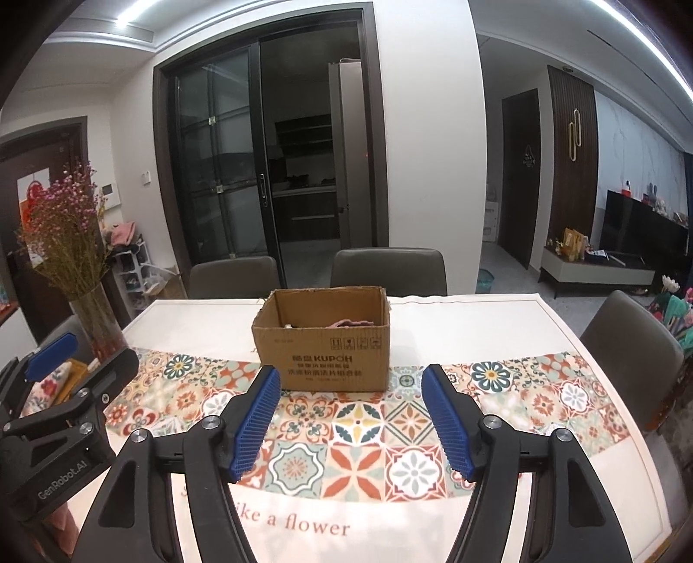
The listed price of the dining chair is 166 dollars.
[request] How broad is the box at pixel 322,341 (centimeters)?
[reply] 22.9
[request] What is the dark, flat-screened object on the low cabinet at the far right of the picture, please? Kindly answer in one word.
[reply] Television
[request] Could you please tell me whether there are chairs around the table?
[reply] Yes, there are.
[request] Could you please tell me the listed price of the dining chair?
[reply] 166 dollars
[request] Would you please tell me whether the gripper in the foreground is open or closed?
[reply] The gripper is open.
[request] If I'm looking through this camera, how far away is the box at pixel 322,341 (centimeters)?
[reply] 42.6
